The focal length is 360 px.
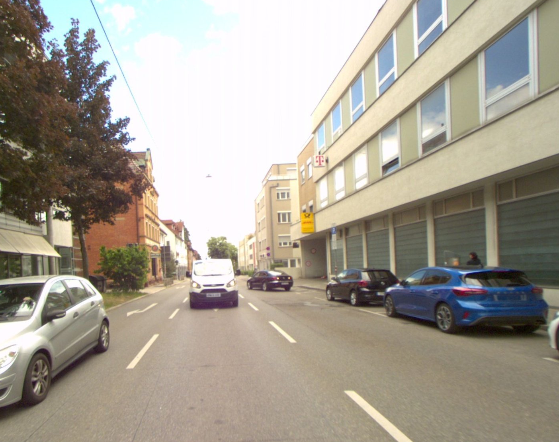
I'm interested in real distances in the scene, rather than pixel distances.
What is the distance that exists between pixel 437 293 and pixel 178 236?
71354 mm

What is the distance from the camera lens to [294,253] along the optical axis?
43.7 m

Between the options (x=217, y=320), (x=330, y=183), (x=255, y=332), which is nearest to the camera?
(x=255, y=332)

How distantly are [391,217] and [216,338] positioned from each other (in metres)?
14.3

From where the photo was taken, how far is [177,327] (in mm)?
9986

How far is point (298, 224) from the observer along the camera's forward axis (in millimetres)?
36243

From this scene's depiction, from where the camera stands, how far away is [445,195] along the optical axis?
15.0 meters

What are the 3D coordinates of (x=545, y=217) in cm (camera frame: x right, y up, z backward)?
(729, -2, -1191)

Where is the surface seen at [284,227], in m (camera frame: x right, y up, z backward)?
(0.17, -0.94, -43.80)

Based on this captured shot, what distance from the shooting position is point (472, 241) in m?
14.7

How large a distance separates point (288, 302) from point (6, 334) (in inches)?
544

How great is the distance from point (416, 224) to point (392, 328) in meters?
9.36

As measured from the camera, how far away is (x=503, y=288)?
785 centimetres

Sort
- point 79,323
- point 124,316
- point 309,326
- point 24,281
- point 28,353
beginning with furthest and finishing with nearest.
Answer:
point 24,281, point 124,316, point 309,326, point 79,323, point 28,353

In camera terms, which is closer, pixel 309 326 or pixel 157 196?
pixel 309 326

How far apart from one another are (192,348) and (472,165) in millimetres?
10814

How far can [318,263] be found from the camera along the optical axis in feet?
128

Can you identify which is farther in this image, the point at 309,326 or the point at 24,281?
the point at 24,281

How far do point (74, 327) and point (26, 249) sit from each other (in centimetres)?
1541

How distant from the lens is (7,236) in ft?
53.3

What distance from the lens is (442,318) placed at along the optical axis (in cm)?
825

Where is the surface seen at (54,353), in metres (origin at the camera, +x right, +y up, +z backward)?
(-3.10, -1.80, -4.35)
